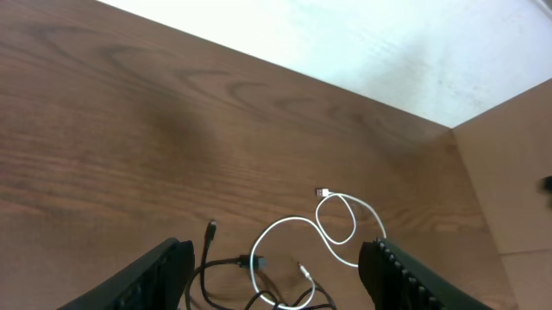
The camera's distance to the point at (247, 266) is greater than its distance to the point at (172, 254) by 317 millimeters.
The distance from the camera to the point at (488, 170) comes out to 829 millimeters.
The scene depth at the point at (293, 199) is 495 millimeters.
A string stretched from the point at (277, 210) to the point at (335, 14) would measure 372 millimeters.
The point at (358, 143) is at a depth of 652 millimeters.
In camera coordinates, the point at (277, 210) has a depth of 470 millimeters.
The z-distance from the camera to the point at (335, 14) is 514 millimeters.
